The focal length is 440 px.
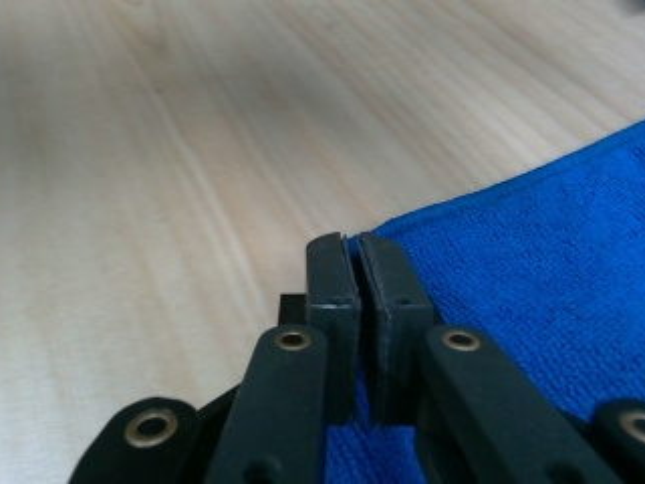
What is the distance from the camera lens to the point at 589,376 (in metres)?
0.094

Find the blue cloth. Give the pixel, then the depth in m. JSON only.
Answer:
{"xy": [591, 281], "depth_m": 0.110}

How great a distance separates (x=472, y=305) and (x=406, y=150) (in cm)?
7.1

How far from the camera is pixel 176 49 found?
0.634ft

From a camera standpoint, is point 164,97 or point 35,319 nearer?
point 35,319

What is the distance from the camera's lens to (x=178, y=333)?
12.6 centimetres

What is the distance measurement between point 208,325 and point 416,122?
104mm

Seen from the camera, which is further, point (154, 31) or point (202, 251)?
point (154, 31)

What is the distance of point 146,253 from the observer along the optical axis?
140mm

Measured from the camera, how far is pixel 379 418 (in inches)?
3.12

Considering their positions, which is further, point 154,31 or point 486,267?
point 154,31

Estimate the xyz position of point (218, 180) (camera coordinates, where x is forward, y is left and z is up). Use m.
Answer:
(0.154, 0.037, 0.022)

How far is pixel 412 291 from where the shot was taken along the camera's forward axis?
8.1cm

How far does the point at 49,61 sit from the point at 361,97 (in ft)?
0.467

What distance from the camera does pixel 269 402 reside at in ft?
0.185

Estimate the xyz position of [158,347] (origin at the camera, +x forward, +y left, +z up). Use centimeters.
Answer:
(12.4, 4.7, -3.0)

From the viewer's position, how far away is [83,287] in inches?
5.31

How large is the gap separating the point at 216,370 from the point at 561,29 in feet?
0.640
